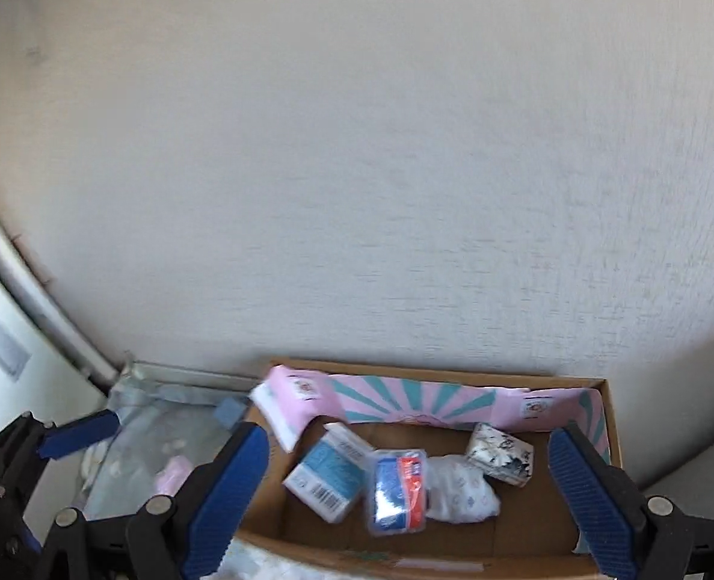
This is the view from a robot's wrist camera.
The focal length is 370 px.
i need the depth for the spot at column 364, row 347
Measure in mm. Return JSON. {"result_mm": 317}
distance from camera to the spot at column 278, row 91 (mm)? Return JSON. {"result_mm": 182}
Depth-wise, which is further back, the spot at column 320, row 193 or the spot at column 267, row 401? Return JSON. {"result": "spot at column 267, row 401"}
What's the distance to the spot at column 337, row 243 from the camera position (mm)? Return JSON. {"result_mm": 248}
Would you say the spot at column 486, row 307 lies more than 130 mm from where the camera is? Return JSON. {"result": true}
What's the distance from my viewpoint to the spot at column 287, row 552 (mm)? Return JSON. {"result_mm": 219}
